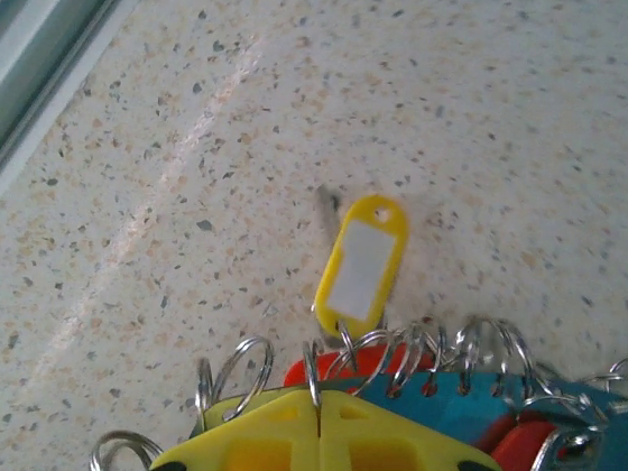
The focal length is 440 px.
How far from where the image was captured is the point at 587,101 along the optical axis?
6.11 inches

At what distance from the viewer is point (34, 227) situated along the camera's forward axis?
0.479 ft

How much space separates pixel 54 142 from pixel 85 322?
0.062 meters

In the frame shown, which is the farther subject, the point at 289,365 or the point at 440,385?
the point at 289,365

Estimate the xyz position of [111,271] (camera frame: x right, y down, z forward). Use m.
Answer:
(-0.067, 0.012, 0.145)

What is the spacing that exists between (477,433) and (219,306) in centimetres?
8.6

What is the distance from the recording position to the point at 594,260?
5.87 inches

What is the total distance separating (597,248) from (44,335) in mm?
188

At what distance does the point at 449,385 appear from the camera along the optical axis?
12.0cm

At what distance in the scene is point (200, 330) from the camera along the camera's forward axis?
5.65 inches

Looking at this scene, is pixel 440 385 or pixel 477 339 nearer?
pixel 440 385

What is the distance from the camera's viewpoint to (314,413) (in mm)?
79

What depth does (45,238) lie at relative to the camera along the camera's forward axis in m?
0.146

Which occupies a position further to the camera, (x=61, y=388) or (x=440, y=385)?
(x=61, y=388)

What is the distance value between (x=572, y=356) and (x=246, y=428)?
12.2cm

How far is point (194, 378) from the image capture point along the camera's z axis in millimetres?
142

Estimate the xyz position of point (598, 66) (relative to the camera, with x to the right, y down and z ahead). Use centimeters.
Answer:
(10.1, -6.0, 15.7)

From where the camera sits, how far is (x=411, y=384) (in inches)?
4.69

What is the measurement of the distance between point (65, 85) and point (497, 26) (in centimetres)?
15.4

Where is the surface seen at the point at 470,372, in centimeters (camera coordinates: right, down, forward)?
(4.4, 3.9, 12.2)

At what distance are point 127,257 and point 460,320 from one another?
0.113 meters
